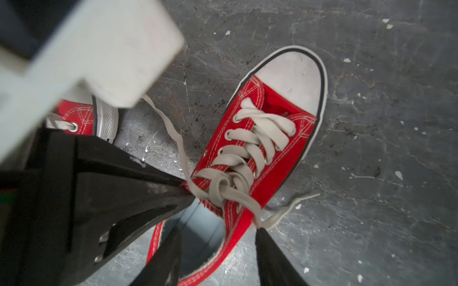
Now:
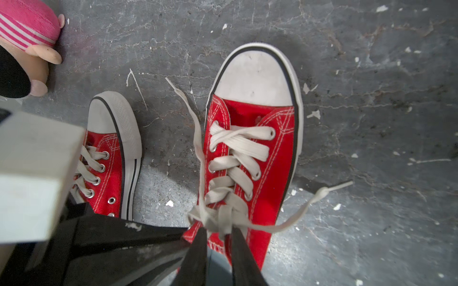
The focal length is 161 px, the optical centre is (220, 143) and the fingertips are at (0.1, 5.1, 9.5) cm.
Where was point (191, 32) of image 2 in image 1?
[194, 26]
